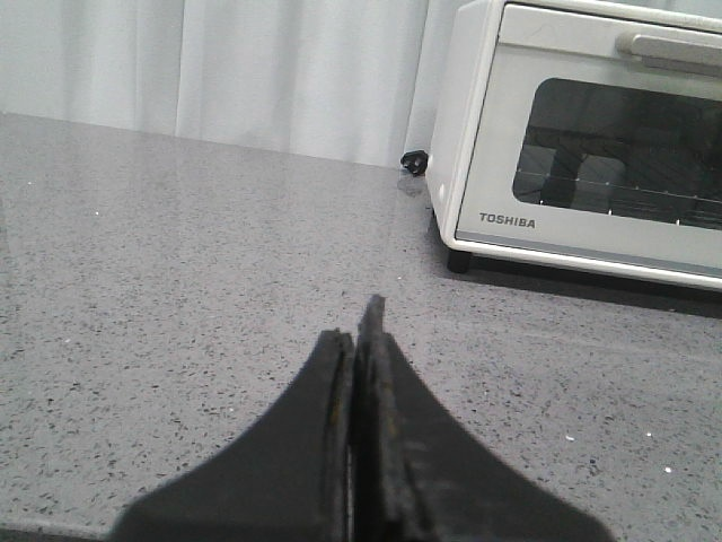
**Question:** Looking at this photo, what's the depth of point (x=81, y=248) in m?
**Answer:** 0.390

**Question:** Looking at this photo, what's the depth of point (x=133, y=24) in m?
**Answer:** 0.709

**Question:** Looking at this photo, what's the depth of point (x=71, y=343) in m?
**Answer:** 0.283

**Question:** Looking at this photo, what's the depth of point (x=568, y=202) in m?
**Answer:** 0.398

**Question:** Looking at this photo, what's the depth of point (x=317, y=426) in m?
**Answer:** 0.079

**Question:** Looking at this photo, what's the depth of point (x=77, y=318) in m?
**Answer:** 0.305

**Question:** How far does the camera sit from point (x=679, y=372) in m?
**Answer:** 0.339

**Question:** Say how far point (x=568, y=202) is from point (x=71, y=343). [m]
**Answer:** 0.327

